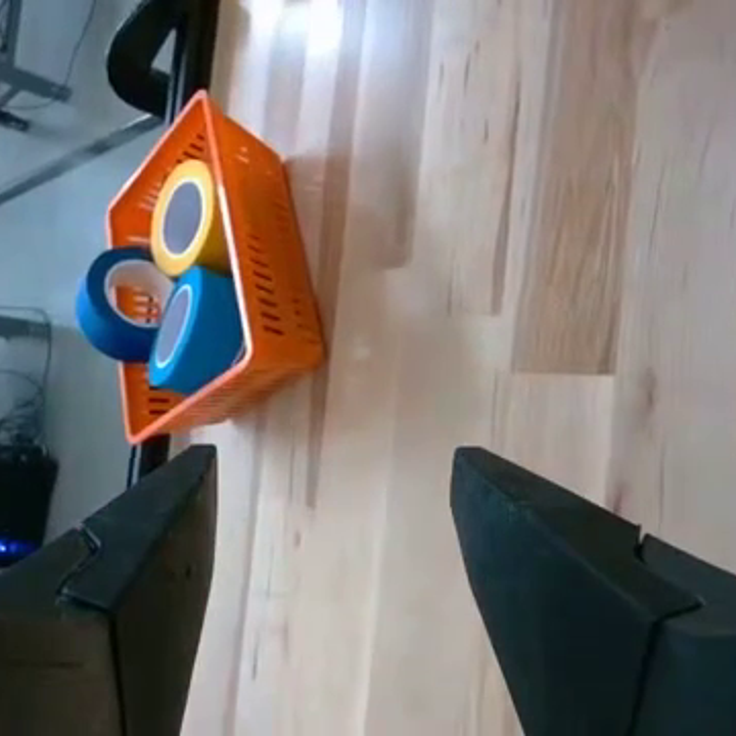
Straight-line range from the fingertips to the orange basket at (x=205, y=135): two hundred eighty-five millimetres.
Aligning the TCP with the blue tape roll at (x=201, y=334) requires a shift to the left.
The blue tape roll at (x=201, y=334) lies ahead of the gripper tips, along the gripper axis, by one hundred ninety millimetres.
